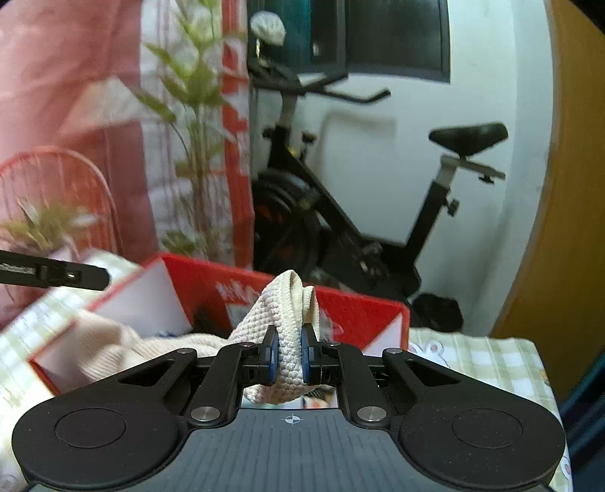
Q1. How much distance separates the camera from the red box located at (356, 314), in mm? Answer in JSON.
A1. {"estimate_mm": 276}

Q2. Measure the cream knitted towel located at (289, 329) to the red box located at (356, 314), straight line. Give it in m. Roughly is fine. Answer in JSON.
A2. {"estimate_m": 0.16}

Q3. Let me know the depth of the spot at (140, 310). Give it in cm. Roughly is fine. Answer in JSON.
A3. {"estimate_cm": 31}

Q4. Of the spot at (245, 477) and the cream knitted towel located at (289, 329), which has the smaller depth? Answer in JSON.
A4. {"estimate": "spot at (245, 477)"}

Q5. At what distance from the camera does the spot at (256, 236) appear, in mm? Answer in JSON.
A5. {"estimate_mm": 1194}

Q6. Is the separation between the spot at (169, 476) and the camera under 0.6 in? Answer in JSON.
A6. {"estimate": false}

